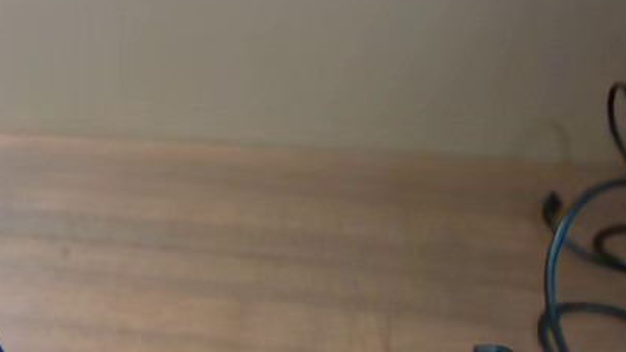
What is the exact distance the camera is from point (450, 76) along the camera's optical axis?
1.955 feet

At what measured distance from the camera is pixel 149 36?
0.568 metres

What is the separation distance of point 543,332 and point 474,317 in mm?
45

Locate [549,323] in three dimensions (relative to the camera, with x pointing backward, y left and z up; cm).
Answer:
(-38.5, -16.6, -10.5)

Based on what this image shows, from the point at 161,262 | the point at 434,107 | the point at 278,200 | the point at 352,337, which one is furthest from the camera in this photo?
the point at 434,107

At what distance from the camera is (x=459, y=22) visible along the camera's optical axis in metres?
0.569

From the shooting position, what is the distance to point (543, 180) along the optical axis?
596mm

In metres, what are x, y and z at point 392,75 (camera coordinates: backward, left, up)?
(-0.594, -0.087, 0.114)

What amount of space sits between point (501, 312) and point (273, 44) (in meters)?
0.359

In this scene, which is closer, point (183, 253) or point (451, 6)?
point (183, 253)

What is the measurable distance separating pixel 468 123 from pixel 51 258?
1.564 feet

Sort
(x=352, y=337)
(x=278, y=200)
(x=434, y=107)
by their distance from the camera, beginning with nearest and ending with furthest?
(x=352, y=337) < (x=278, y=200) < (x=434, y=107)

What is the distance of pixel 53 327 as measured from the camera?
0.332 metres

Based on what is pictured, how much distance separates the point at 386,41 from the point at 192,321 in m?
0.376

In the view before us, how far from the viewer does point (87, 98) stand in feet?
1.969

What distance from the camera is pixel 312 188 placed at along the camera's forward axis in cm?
54.4

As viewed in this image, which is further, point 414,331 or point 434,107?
point 434,107

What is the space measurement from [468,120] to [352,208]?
0.665 ft

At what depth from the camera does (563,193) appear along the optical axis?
22.54 inches

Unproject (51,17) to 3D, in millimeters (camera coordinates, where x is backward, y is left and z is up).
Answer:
(-554, 308, 187)

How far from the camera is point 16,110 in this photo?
1.989 ft

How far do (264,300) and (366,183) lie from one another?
0.719ft
